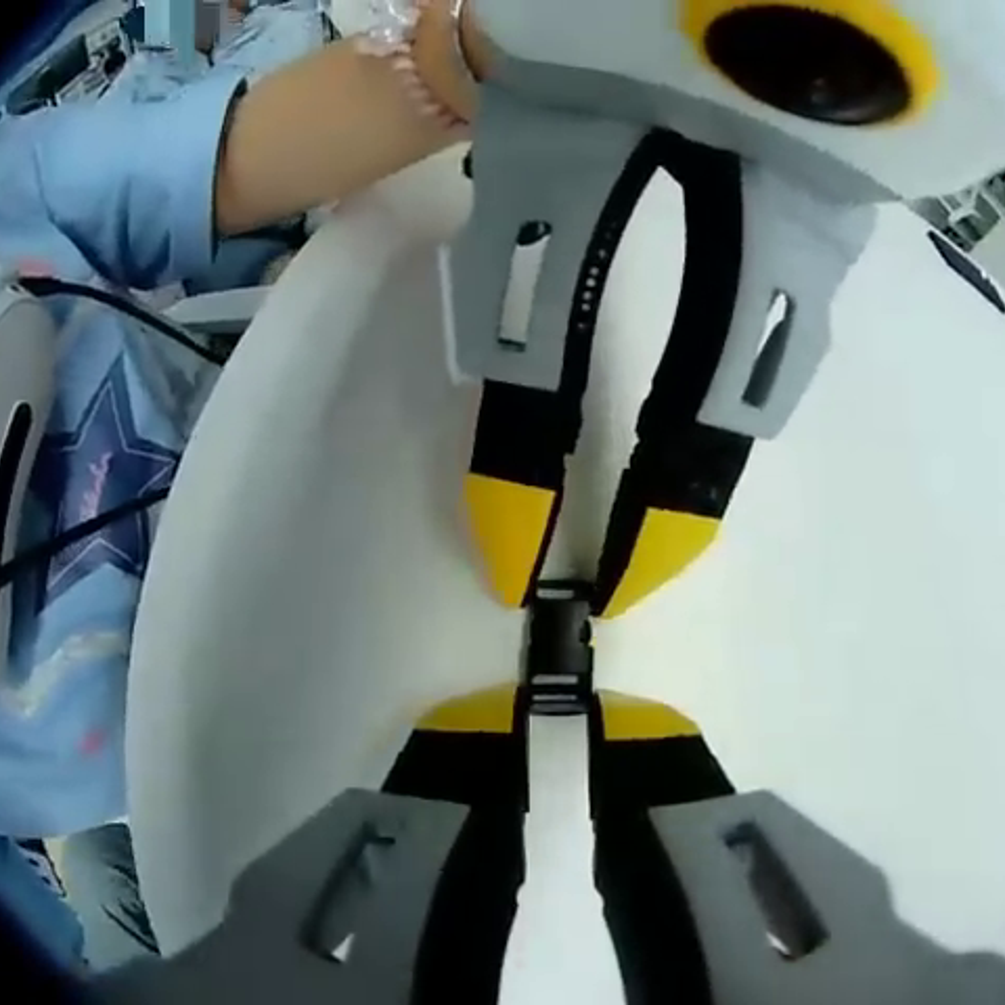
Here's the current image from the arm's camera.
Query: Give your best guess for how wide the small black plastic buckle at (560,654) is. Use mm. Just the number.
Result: 19
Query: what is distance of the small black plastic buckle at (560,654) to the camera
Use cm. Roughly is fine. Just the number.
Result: 13
